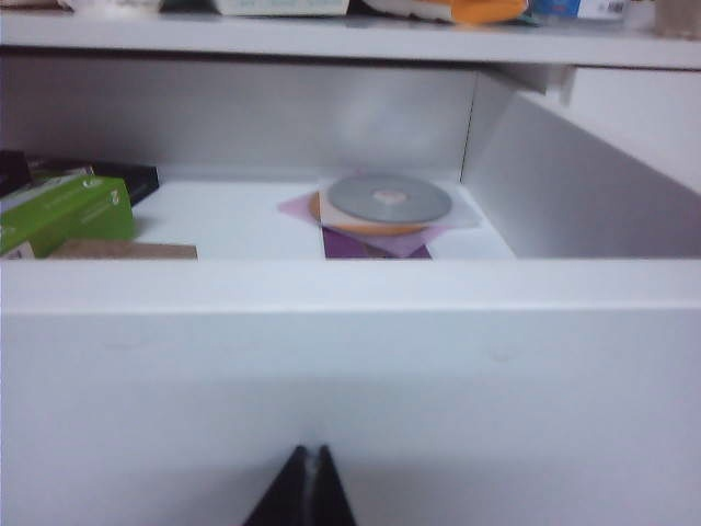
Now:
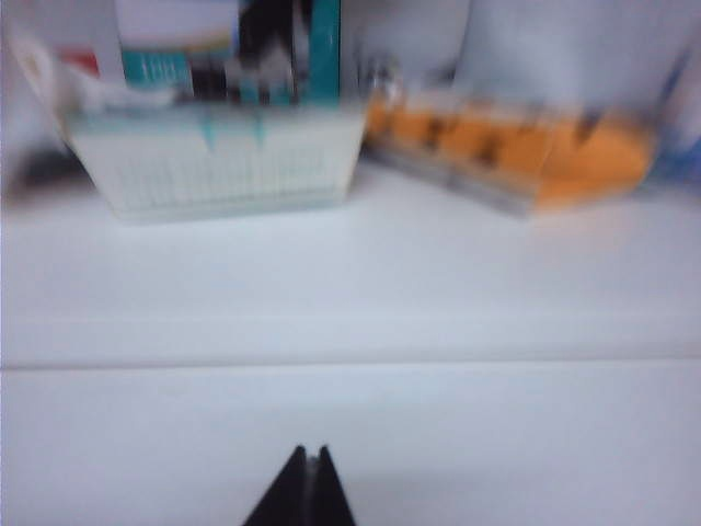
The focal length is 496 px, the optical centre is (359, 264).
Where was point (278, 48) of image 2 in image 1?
out of view
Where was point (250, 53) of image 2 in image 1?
out of view
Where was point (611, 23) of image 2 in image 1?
out of view
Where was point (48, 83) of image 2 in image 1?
out of view
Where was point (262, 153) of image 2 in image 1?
out of view
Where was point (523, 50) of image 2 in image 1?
out of view
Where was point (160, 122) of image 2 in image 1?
out of view
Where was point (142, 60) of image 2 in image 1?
out of view
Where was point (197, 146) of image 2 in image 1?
out of view
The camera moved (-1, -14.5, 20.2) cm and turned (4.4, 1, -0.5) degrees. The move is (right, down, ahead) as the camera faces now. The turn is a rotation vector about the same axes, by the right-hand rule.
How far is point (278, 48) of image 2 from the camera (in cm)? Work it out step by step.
Same point in image 1: out of view, so can't triangulate
Depth by eye ≈ 43.4 cm
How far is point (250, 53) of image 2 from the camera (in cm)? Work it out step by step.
Same point in image 1: out of view, so can't triangulate
Depth by eye ≈ 44.2 cm
